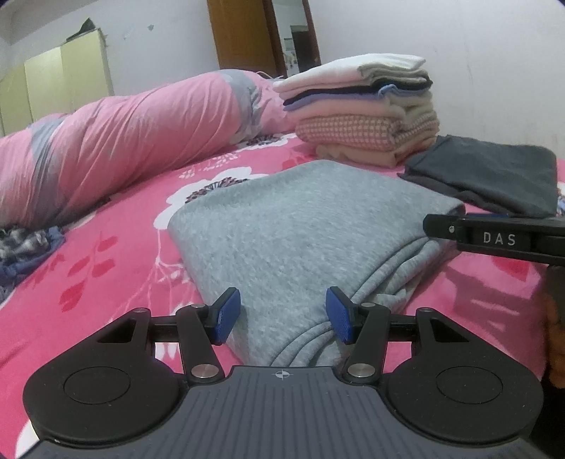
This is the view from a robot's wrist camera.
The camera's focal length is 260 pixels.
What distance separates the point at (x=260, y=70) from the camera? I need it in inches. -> 88.4 inches.
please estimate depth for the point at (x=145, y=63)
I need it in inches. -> 73.4 inches.
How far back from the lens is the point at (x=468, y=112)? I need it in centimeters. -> 99.9 centimeters.
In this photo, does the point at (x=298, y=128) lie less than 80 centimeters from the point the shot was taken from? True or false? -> True.
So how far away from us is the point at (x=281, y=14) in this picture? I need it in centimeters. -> 220.1 centimeters.
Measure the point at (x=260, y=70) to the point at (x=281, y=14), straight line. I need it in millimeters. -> 849 millimeters.
